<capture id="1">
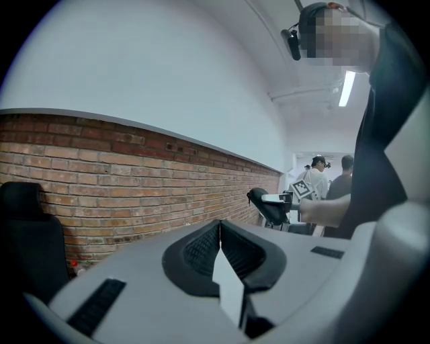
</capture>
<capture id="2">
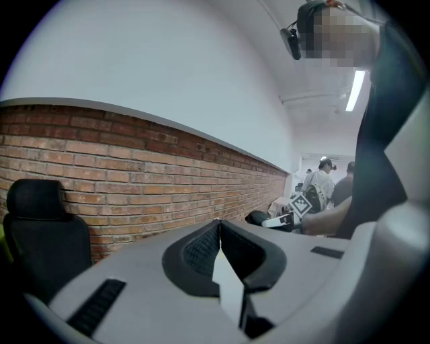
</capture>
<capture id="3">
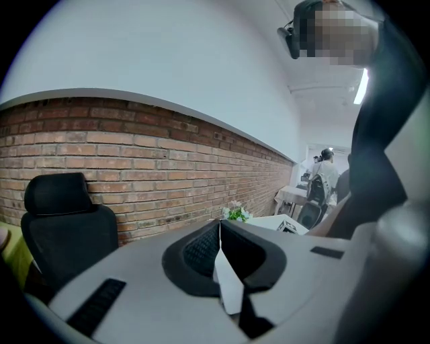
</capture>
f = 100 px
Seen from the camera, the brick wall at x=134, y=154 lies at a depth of 0.42 m.
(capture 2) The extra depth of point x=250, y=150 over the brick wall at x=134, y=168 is 0.46 m.
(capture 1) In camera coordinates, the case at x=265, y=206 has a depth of 0.33 m.
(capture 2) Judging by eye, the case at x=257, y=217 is 0.33 m from the camera.
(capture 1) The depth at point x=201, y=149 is 0.80 m.
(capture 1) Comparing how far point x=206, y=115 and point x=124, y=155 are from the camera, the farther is point x=206, y=115.
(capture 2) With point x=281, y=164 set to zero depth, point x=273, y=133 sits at -0.47 m.
